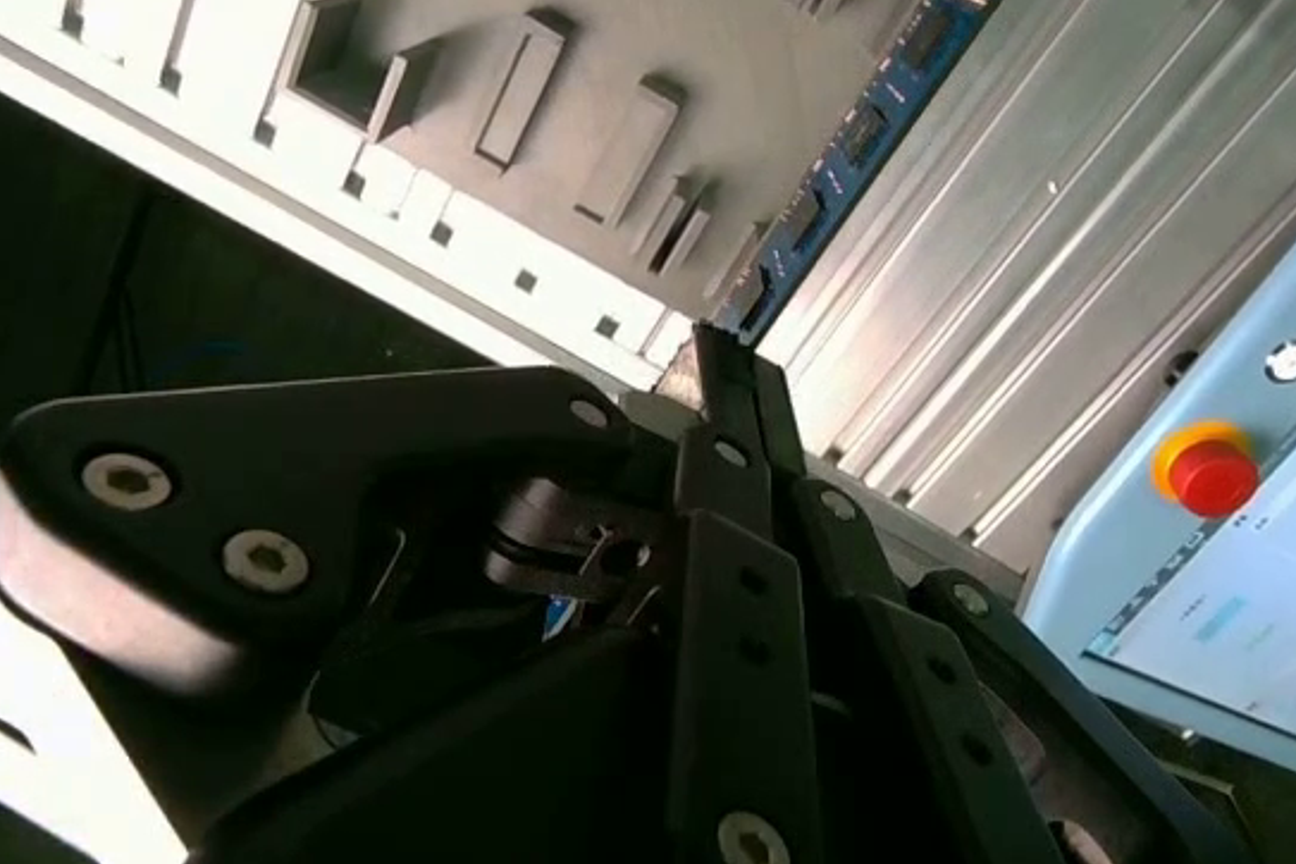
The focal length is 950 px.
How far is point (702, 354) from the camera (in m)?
0.154
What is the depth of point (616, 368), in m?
0.421
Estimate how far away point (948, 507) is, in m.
0.443
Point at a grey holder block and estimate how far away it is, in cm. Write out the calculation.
Location: (619, 173)
Endpoints: (593, 221), (666, 84)
Apparent size = √((666 - 593)² + (221 - 84)²) = 155 px
Real size ≈ 5.8 cm
Distance = focal length × real size / apparent size = 950 × 5.8 / 155 = 35.5 cm
